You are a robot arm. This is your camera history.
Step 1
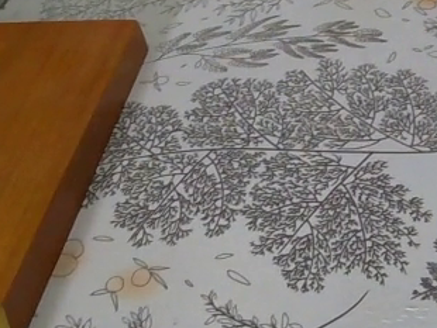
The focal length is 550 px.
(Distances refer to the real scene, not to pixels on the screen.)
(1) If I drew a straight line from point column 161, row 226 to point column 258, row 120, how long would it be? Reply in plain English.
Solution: Point column 161, row 226 and point column 258, row 120 sit about 0.059 m from each other.
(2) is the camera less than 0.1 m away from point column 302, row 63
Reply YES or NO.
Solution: NO
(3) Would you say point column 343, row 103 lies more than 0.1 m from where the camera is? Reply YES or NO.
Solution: YES
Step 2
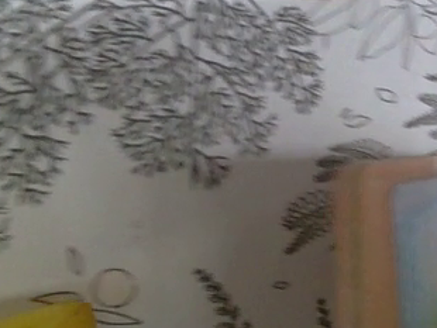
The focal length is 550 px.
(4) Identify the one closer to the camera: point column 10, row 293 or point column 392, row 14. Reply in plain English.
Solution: Of the two, point column 10, row 293 and point column 392, row 14, the one nearest the camera is point column 10, row 293.
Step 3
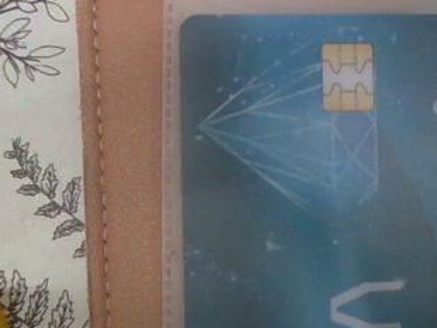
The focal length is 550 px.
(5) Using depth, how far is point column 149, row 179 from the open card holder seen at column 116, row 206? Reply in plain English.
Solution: The real-world distance between point column 149, row 179 and the open card holder seen at column 116, row 206 is approximately 0.008 m.
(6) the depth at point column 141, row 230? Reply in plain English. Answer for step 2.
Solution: In camera coordinates, point column 141, row 230 has a depth of 0.105 m.
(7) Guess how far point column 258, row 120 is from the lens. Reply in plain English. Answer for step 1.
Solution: The distance from the camera to point column 258, row 120 comes out to 0.225 m.
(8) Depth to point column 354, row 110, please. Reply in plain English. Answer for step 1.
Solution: Seen from the camera, point column 354, row 110 lies at a depth of 0.217 m.
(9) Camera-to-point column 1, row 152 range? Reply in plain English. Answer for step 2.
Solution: The photo places point column 1, row 152 at a depth of 0.098 m.
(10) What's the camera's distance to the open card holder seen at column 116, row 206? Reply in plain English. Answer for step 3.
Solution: The depth of the open card holder seen at column 116, row 206 is 0.101 m.
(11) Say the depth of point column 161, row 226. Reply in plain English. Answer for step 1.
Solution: The distance from the camera to point column 161, row 226 is 0.203 m.
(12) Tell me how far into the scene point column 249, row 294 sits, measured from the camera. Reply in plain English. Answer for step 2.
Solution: Relative to the camera, point column 249, row 294 sits at a depth of 0.112 m.
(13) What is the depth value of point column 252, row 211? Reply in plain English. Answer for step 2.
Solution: Point column 252, row 211 has a depth from the camera of 0.113 m.
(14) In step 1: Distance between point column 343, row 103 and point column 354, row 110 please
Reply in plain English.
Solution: The 3D distance between point column 343, row 103 and point column 354, row 110 comes to 0.006 m.
